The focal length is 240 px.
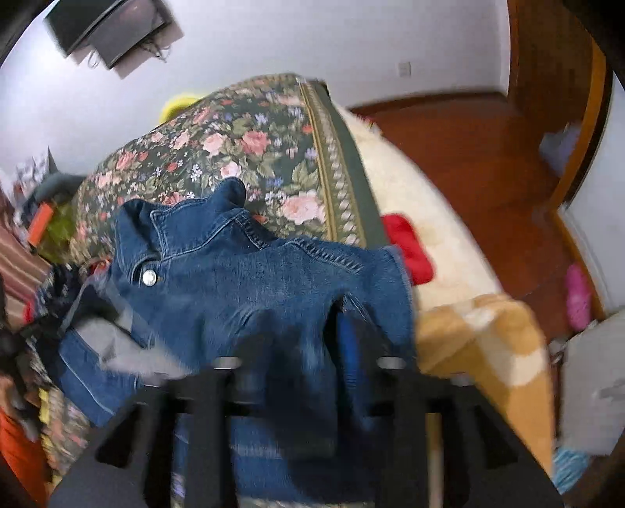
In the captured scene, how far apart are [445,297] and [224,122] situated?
1.464 ft

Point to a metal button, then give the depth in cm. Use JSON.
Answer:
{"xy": [149, 278], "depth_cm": 22.0}

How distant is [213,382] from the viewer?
6.8 centimetres

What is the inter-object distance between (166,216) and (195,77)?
3.735 ft

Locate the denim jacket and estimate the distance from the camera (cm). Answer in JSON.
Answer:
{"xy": [241, 281], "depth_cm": 20.2}

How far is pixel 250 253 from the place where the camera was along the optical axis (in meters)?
0.216

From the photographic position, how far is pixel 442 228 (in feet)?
0.875

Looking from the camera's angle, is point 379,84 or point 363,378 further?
point 379,84

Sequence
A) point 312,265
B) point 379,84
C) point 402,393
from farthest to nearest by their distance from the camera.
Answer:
point 379,84, point 312,265, point 402,393

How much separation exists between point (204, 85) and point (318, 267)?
1283mm

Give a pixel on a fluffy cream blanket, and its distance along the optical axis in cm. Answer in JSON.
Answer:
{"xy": [430, 219], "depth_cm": 27.4}

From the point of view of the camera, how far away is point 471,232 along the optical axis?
706 millimetres

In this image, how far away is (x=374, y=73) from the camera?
1.007 metres

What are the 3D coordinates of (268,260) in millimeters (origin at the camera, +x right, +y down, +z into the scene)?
(-31, 1, 205)

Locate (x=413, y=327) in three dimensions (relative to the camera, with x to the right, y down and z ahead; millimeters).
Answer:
(78, 49, 156)

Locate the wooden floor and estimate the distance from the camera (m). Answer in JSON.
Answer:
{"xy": [488, 156], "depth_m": 0.820}

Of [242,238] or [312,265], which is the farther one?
[242,238]

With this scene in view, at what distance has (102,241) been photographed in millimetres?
423

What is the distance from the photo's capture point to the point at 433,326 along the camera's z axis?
162 millimetres

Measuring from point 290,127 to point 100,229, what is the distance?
501mm

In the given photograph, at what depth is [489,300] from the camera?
0.159m
